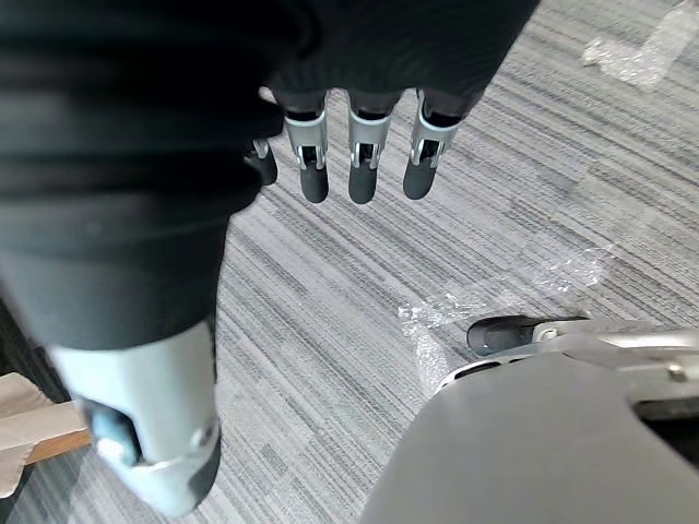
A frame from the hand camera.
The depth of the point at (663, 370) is 12.4 cm.
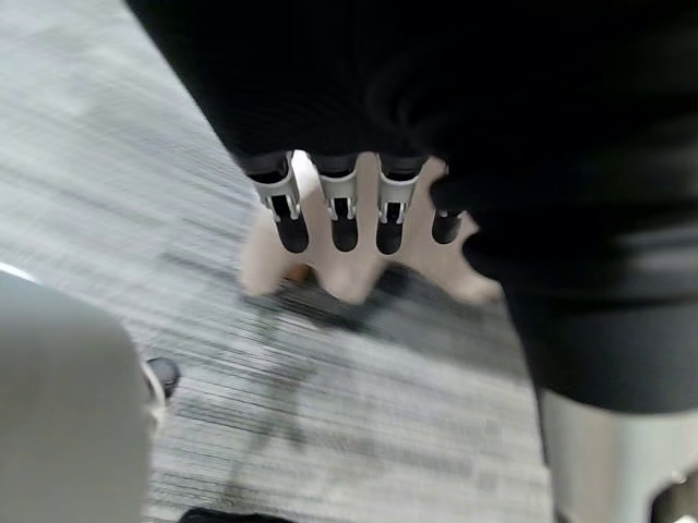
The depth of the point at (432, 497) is 62.2 cm.
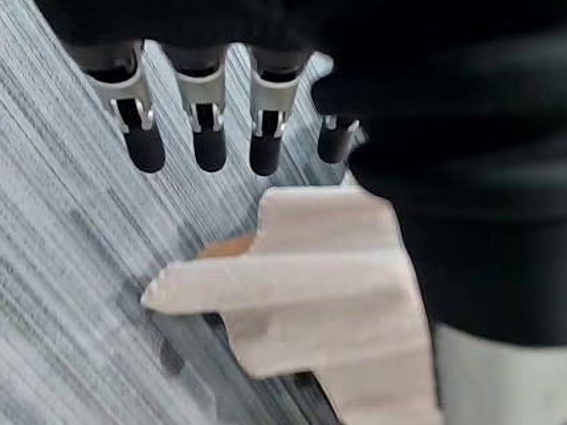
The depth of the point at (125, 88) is 12.0 cm.
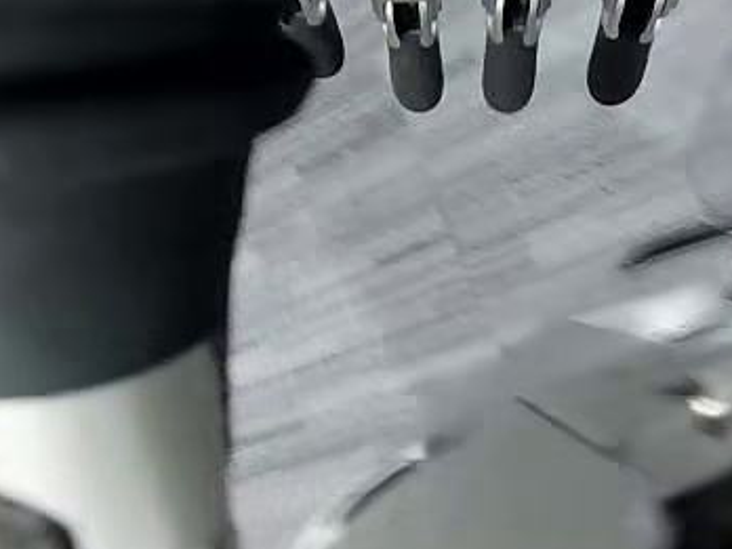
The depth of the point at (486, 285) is 65.0 cm.
